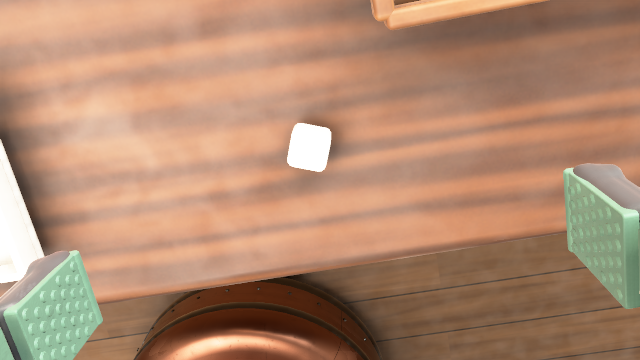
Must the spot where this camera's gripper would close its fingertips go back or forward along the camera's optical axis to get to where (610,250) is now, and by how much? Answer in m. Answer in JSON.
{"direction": "back", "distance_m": 0.033}

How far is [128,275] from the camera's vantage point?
0.37 meters

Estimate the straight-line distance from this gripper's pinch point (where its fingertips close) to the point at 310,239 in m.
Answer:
0.19

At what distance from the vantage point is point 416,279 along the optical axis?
117.1cm

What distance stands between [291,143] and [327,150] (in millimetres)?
20

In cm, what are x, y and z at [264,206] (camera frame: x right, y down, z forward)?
(-3.4, 1.6, 35.5)

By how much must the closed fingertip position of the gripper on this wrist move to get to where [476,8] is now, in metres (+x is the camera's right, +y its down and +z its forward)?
(0.073, -0.100, 0.104)

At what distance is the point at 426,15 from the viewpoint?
0.28m

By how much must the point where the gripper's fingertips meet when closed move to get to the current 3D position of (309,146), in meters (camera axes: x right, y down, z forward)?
(-0.006, -0.038, 0.150)

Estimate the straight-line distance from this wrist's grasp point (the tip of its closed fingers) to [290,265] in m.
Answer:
0.20

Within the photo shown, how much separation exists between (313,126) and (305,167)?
2.5cm

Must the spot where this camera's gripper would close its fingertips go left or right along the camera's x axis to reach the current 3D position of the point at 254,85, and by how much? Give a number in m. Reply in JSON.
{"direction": "left", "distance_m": 0.037}

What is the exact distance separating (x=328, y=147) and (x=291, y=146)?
0.02 metres

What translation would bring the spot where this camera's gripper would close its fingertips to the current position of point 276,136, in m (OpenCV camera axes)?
(-0.025, -0.045, 0.171)

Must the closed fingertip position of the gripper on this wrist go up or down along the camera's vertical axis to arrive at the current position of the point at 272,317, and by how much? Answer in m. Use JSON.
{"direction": "down", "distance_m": 0.220}

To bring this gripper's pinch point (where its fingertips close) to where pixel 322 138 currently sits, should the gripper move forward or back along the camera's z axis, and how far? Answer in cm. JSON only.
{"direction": "forward", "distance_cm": 14.9}

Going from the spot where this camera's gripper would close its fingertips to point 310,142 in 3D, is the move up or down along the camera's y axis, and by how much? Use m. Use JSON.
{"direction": "up", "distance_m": 0.040}

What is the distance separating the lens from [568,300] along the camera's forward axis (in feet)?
3.85

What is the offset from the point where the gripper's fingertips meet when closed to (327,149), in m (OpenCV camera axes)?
(0.004, -0.036, 0.152)

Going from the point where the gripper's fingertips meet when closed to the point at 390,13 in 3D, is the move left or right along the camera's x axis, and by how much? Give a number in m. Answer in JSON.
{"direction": "right", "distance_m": 0.033}
